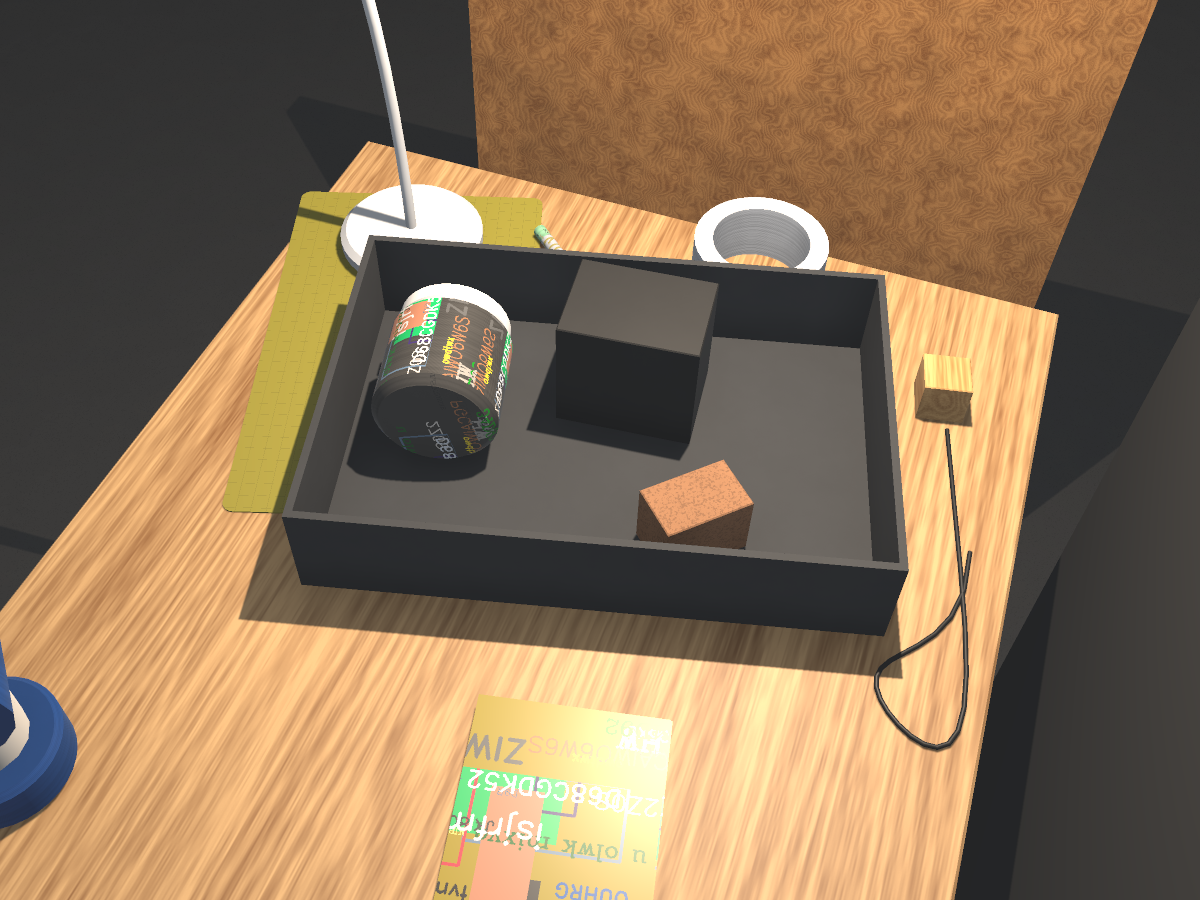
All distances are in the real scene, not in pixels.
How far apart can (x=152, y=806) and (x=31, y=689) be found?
0.099m

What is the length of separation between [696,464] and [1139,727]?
332mm

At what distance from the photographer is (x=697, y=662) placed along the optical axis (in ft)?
2.609

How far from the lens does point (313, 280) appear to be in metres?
1.006

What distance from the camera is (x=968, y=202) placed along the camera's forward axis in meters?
1.251

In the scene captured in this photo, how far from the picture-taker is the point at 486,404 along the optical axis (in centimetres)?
83.9

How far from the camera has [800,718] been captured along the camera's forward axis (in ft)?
2.533

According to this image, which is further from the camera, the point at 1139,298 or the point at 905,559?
the point at 1139,298

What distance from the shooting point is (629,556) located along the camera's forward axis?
76.5 cm

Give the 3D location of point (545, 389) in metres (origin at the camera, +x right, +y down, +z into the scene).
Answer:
(-0.040, -0.045, 0.934)

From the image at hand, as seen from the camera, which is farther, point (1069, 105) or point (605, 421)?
point (1069, 105)

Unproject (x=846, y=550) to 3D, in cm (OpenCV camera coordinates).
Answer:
(16.6, 6.8, 84.8)

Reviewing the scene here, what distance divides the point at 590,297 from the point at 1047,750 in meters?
0.539

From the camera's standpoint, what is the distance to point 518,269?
0.937 meters

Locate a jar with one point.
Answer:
(444, 372)

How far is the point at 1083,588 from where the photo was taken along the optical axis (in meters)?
1.077

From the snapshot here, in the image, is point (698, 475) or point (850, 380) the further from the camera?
point (850, 380)

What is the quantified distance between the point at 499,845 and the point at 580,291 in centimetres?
37.2

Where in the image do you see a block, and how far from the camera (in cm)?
(943, 388), 90.3 cm
